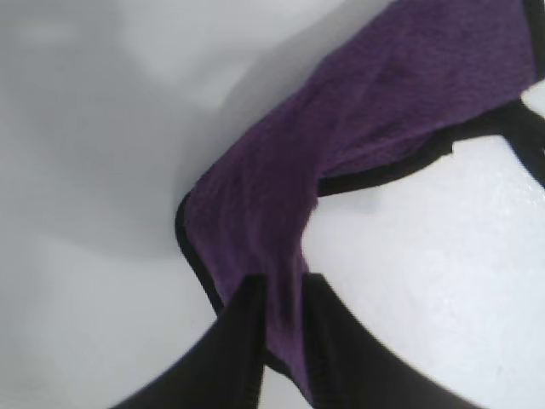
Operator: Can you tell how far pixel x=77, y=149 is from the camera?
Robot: 17.3 cm
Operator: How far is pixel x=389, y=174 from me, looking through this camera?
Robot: 16.9 cm
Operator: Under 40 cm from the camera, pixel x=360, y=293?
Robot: Yes
